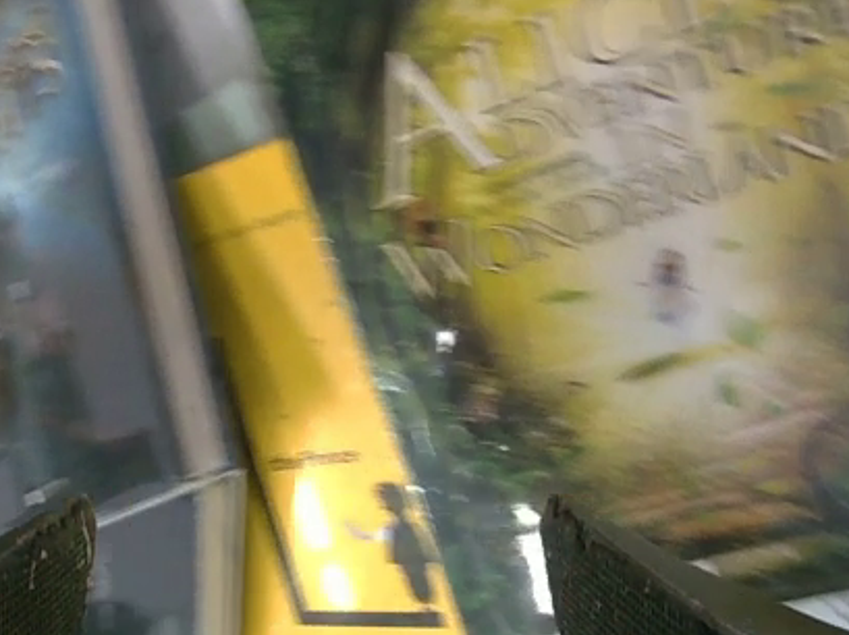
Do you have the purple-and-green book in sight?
nope
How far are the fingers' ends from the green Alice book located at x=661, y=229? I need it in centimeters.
11.0 centimeters
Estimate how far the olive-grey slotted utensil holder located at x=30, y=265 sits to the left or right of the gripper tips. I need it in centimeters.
not in this picture
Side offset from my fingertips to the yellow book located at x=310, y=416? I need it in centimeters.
0.2 centimeters to the left
